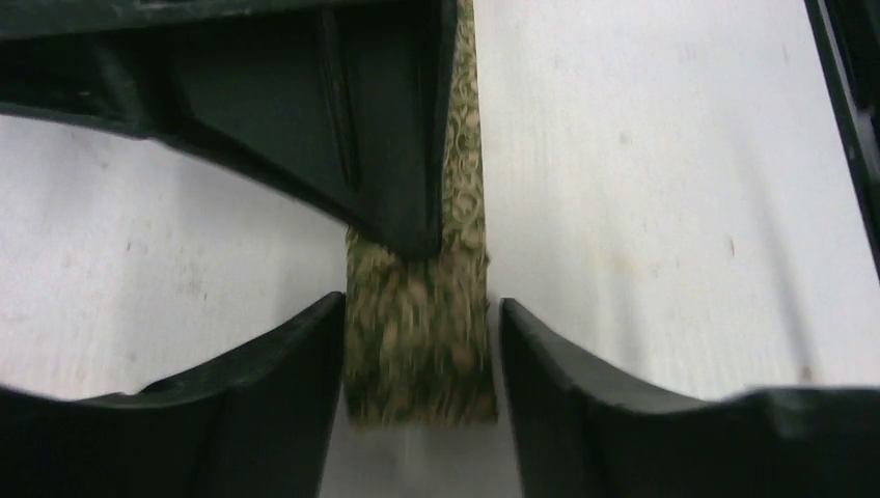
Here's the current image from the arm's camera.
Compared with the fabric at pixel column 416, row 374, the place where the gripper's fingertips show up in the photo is higher.
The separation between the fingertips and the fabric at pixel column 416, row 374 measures 1 inch.
